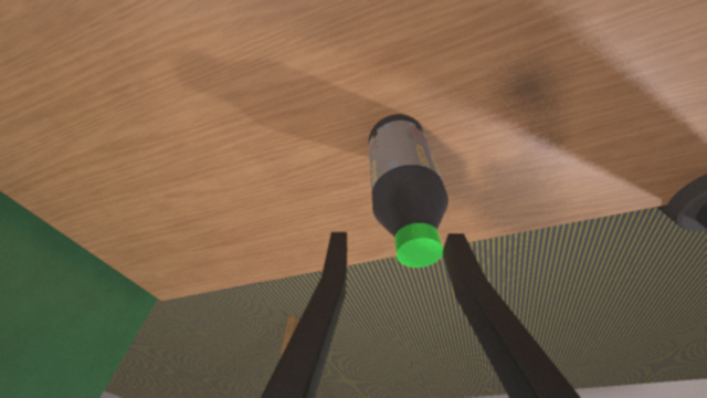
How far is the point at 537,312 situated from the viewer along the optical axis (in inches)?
88.50

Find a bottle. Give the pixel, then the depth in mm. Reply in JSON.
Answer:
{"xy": [407, 189], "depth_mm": 197}

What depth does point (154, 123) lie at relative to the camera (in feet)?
0.943

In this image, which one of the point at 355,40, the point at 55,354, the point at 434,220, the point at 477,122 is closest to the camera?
the point at 434,220

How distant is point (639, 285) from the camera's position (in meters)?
1.989

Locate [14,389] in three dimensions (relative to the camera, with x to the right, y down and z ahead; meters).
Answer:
(-0.411, 0.231, 0.343)

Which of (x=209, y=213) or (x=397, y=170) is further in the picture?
(x=209, y=213)

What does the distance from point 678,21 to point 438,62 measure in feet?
0.616

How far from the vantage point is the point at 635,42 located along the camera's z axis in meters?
0.235

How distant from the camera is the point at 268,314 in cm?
232.4

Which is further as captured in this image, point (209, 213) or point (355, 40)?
point (209, 213)

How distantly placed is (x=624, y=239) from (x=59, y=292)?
2.398 meters

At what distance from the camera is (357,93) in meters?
0.265

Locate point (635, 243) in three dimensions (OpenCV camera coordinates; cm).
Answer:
(169.9, 26.9, 170.0)

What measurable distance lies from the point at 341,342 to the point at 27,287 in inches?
102.76

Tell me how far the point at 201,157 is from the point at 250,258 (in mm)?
180

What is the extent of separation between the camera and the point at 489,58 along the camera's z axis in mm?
244

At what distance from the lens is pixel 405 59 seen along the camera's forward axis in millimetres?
245
